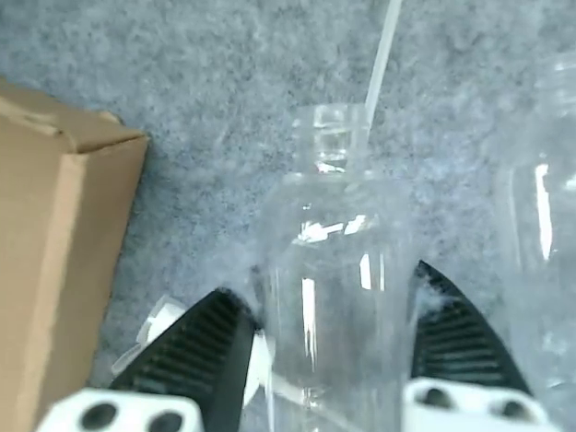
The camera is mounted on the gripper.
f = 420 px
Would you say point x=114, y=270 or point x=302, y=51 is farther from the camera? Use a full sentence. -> As for point x=114, y=270 and point x=302, y=51, the farther away is point x=114, y=270.
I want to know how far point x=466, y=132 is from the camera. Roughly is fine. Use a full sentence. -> The distance from the camera to point x=466, y=132 comes out to 5 in.
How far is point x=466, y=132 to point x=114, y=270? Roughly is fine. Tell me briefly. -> Between point x=466, y=132 and point x=114, y=270, the distance is 5 in.
